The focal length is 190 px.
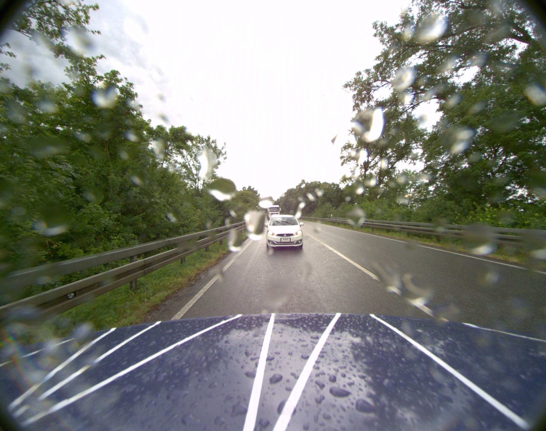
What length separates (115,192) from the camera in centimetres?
621

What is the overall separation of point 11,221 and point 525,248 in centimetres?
1140

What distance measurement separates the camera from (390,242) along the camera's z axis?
9.73m

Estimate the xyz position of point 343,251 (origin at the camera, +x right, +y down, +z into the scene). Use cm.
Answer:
(289, 141, 798)

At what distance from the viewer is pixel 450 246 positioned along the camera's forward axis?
8.39 m

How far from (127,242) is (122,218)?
2.23m

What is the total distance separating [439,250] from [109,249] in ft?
37.4

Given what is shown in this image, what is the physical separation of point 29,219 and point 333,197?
3918 cm

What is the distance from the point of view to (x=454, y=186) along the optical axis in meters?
10.9

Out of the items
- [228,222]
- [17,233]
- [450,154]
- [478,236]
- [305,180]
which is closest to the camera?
[17,233]

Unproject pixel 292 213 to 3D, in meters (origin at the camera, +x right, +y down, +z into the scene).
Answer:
(7.85, -1.76, 79.67)

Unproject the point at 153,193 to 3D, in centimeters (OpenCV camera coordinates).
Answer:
(-483, -98, 765)

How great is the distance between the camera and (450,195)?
1101 centimetres

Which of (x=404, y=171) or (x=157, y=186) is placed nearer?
(x=157, y=186)

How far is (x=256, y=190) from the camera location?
6713cm

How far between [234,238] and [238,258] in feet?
17.4

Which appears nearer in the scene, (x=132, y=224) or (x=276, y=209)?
(x=132, y=224)

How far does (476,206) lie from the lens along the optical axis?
32.5 feet

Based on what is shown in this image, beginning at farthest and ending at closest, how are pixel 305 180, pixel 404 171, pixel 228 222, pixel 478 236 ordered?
pixel 305 180 > pixel 404 171 > pixel 228 222 > pixel 478 236

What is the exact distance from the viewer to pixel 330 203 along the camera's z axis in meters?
38.4

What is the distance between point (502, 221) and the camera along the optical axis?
782 centimetres

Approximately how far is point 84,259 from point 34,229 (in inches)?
75.4

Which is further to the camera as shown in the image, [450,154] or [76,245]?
[450,154]
